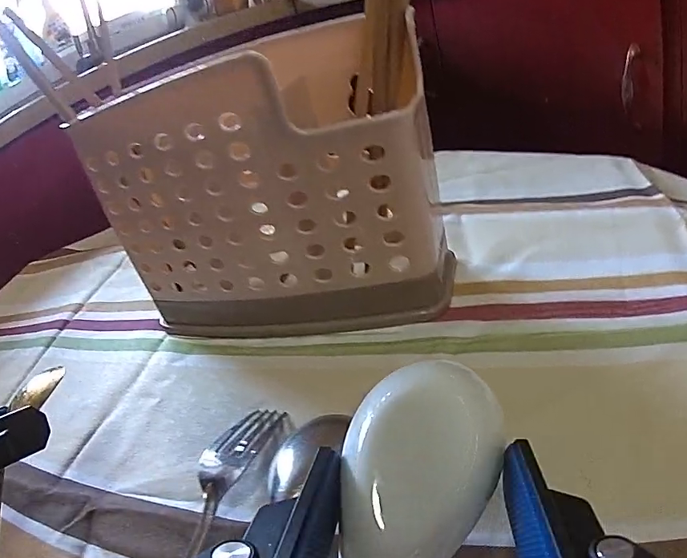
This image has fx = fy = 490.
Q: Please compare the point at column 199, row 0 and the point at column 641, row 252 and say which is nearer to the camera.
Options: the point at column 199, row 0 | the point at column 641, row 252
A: the point at column 641, row 252
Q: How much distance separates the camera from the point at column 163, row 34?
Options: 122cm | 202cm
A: 122cm
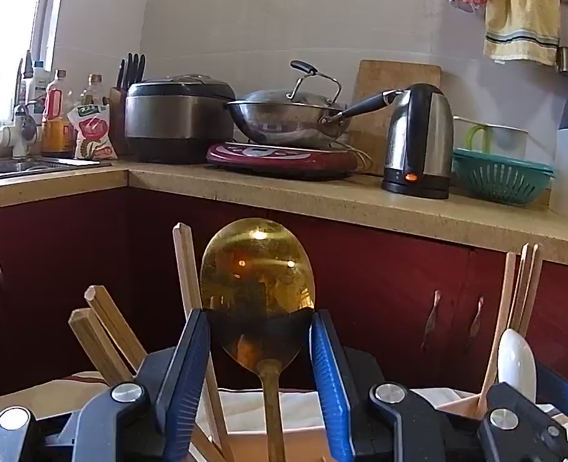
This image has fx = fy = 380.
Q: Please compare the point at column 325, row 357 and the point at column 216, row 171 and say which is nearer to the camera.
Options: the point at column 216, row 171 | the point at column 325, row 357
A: the point at column 325, row 357
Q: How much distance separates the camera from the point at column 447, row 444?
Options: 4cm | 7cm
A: 7cm
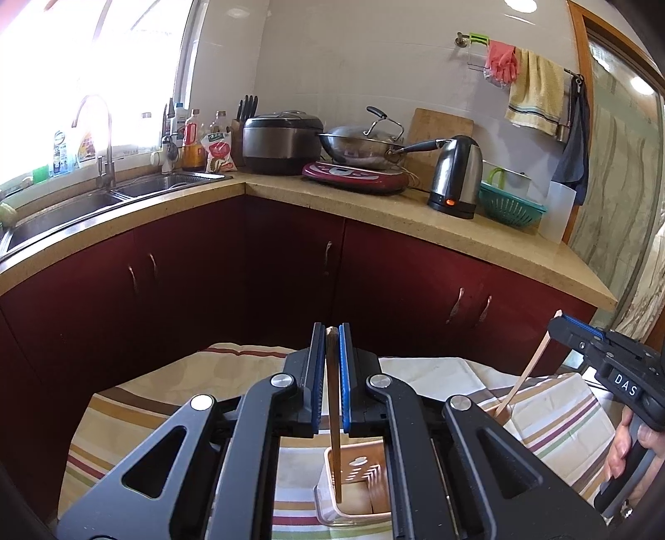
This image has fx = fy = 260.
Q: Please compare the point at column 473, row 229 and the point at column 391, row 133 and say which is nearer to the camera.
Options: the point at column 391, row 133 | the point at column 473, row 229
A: the point at column 473, row 229
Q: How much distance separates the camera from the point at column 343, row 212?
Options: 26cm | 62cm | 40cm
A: 62cm
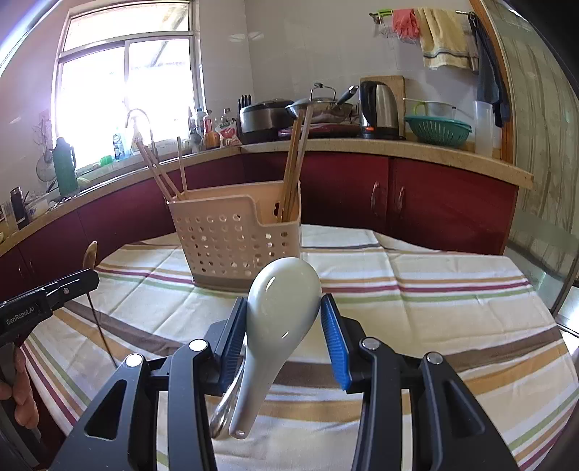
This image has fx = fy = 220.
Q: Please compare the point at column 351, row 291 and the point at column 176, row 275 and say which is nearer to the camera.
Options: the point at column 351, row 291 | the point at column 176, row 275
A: the point at column 351, row 291
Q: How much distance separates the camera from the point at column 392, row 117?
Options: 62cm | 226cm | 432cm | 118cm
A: 62cm
